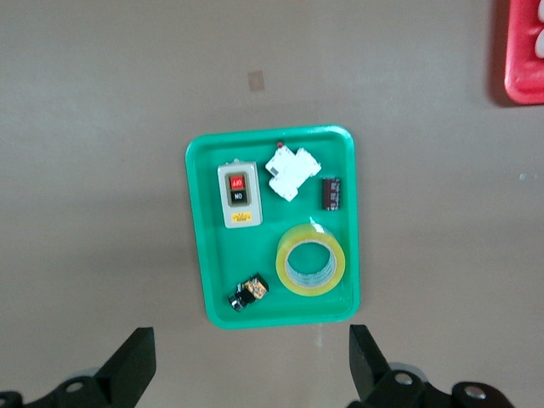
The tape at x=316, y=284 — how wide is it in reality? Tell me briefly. Maybe 108 millimeters.
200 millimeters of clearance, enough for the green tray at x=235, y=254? No.
